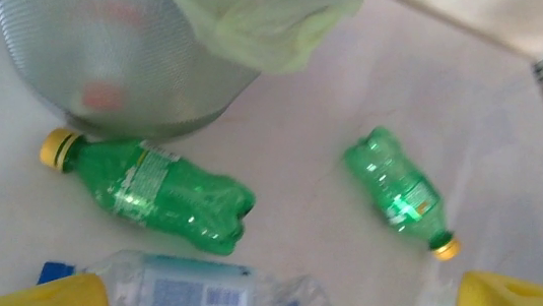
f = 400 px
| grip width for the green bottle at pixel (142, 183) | 2.2in |
